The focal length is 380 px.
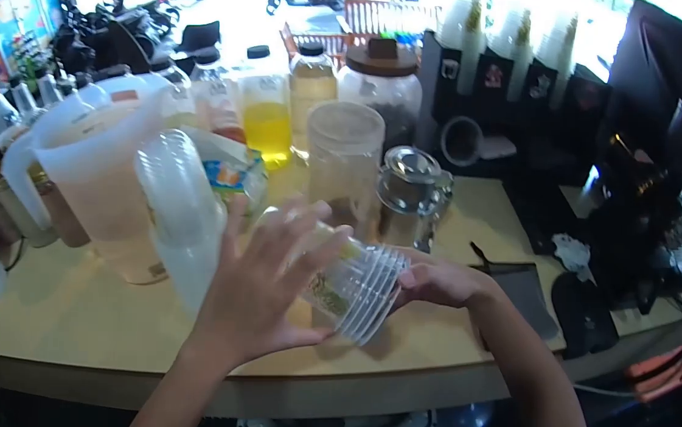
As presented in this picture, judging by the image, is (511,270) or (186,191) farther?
(511,270)

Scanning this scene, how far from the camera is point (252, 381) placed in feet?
1.446

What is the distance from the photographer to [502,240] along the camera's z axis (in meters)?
0.602

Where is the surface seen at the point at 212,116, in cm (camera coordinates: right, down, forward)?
(-23.4, -18.9, 66.0)

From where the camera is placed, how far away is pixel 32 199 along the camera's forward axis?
347 millimetres

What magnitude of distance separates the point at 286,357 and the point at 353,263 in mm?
198

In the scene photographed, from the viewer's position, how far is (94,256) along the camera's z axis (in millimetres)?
510

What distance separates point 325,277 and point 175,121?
47.0cm

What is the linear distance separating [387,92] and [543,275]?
0.440m

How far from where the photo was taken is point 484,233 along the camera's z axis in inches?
24.26

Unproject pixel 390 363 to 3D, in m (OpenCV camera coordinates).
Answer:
(0.068, 0.185, 0.443)

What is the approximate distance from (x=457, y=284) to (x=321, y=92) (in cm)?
39.7

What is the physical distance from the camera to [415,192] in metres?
0.515

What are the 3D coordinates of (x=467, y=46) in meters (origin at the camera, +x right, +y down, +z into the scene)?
(0.229, -0.288, 0.575)

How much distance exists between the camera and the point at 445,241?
23.52 inches

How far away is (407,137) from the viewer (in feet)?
2.175

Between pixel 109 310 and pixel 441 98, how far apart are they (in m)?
0.631

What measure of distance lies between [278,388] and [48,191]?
0.449 metres

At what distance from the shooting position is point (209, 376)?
0.269m
